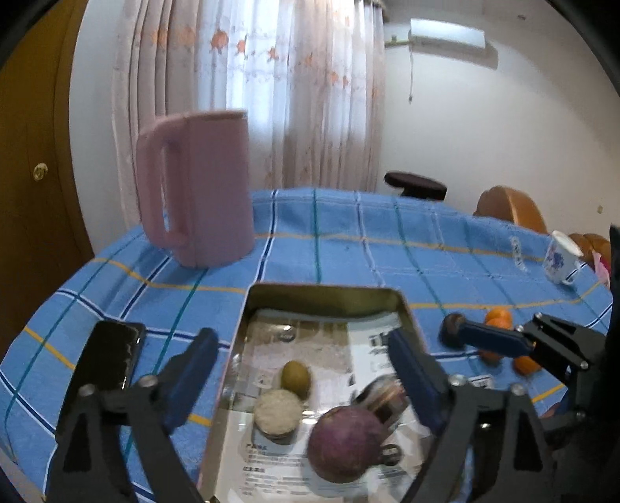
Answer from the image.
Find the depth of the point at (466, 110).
68.7 inches.
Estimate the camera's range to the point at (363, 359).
7.9 inches.
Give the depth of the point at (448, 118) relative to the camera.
74.7 inches.
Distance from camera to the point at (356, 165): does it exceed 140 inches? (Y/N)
N.
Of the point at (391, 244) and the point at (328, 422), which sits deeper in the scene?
The point at (391, 244).
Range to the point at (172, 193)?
10.5 inches.
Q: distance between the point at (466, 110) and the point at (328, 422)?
108.5 inches.
